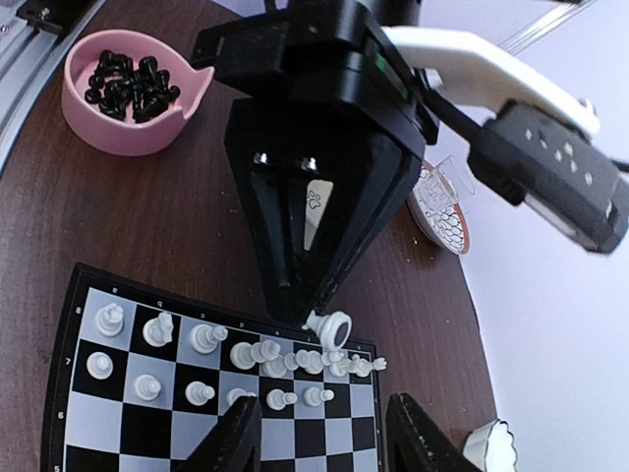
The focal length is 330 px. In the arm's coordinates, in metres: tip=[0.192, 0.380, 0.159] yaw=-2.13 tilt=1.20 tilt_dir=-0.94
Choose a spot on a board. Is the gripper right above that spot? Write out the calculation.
Board: at (99, 428)
Going straight down, the gripper lands at: (179, 418)
Offset right in the image ≈ -0.048 m
Offset up in the image ≈ -0.017 m
Image right, in the arm's axes = (cos(yaw), sin(yaw)) = (cos(-2.13), sin(-2.13)) = (-0.531, -0.848)
Image up, in the arm's axes = (-sin(yaw), cos(yaw)) = (0.848, -0.531)
Move = offset right × image right + offset up × image up = -0.048 × (-0.531, -0.848) + (-0.017) × (0.848, -0.531) = (0.011, 0.050) m
New position = tip + move = (0.192, 0.380) + (0.011, 0.050) = (0.203, 0.430) m
Length of the move = √(0.011² + 0.050²) = 0.051 m
Lined up (within 0.02 m)? 0.051 ≥ 0.02, so no
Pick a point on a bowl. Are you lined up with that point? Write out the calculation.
Bowl: at (121, 138)
Going straight down, the gripper lands at: (179, 418)
Offset right in the image ≈ -0.096 m
Offset up in the image ≈ 0.177 m
Image right, in the arm's axes = (cos(yaw), sin(yaw)) = (cos(-2.13), sin(-2.13)) = (-0.531, -0.848)
Image up, in the arm's axes = (-sin(yaw), cos(yaw)) = (0.848, -0.531)
Move = offset right × image right + offset up × image up = -0.096 × (-0.531, -0.848) + 0.177 × (0.848, -0.531) = (0.201, -0.013) m
New position = tip + move = (0.192, 0.380) + (0.201, -0.013) = (0.393, 0.367) m
Length of the move = √(0.201² + (-0.013)²) = 0.201 m
Lined up (within 0.02 m)? 0.201 ≥ 0.02, so no
